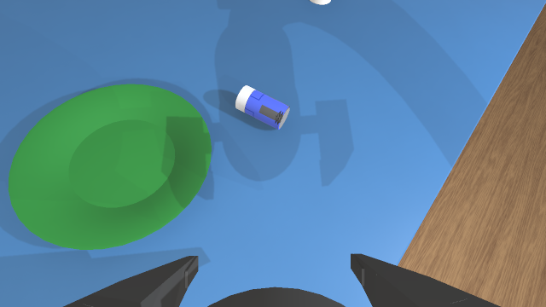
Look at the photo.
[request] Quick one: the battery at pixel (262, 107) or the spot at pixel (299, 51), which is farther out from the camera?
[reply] the spot at pixel (299, 51)
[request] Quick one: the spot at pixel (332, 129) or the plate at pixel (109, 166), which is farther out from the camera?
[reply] the spot at pixel (332, 129)
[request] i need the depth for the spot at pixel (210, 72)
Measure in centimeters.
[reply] ~28.9 cm
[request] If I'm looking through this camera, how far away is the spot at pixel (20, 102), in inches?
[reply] ~9.6 in
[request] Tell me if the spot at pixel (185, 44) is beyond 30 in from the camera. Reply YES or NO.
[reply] NO
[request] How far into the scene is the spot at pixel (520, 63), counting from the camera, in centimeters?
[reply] ~177.6 cm
